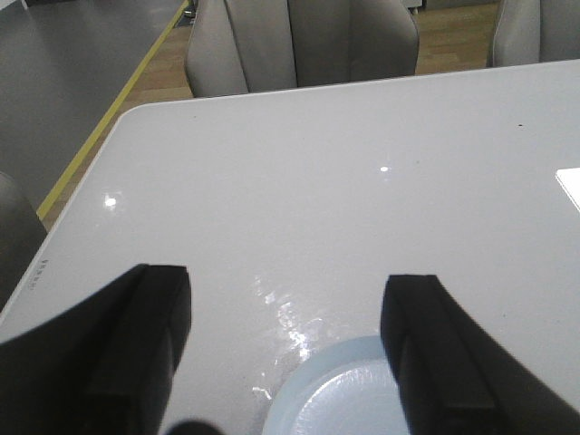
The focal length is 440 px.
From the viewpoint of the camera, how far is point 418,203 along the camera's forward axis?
521mm

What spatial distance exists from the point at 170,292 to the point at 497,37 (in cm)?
88.4

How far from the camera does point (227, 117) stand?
73.3 cm

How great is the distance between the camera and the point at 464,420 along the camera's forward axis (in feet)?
0.230

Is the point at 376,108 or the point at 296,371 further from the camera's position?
the point at 376,108

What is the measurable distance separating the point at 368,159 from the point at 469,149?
13.2cm

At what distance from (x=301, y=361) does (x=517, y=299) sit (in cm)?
20.3

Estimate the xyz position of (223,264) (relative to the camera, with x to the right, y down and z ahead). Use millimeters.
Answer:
(-73, 72, 483)

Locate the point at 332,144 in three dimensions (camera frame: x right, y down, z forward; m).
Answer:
(0.059, -0.076, 0.637)

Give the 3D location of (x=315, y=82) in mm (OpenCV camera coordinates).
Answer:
(59, -270, 1050)

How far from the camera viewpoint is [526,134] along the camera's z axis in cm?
59.9

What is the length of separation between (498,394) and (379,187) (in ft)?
1.603

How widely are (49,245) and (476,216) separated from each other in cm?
49.9

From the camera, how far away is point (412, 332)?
0.088 meters

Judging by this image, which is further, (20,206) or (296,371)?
(20,206)

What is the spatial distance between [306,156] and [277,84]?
47.0 cm

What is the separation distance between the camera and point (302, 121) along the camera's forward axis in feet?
2.282

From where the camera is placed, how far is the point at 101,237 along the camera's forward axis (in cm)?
54.0

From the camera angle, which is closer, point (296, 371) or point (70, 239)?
point (296, 371)

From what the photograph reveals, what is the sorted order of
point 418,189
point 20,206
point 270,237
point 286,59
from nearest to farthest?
point 270,237
point 418,189
point 20,206
point 286,59

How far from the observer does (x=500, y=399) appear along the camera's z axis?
7.1cm

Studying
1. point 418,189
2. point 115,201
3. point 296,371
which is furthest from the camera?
point 115,201

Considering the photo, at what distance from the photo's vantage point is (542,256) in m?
0.440
